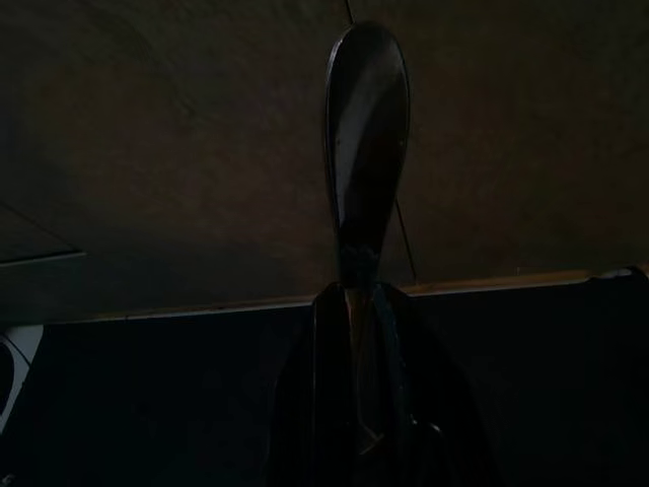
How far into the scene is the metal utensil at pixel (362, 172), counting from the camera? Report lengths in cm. 10.0 cm.
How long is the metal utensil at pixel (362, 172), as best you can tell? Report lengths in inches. 2.6 in end to end.
